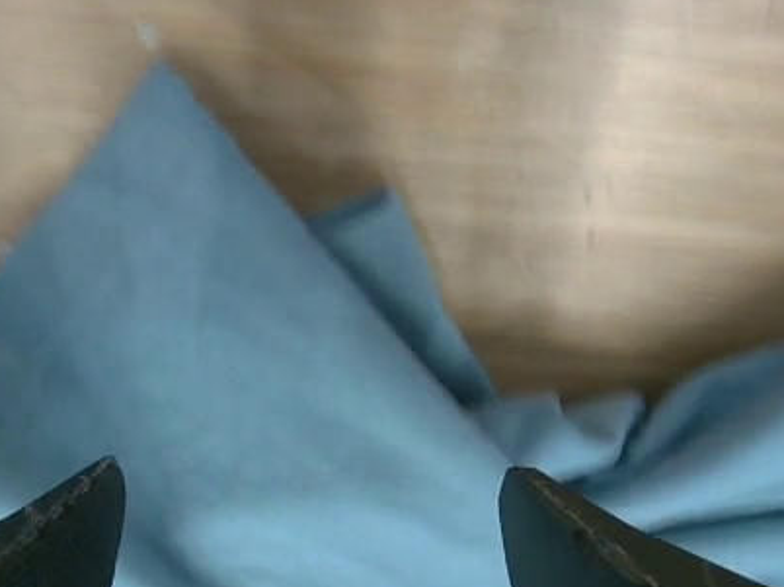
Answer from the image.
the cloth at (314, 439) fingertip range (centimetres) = 3
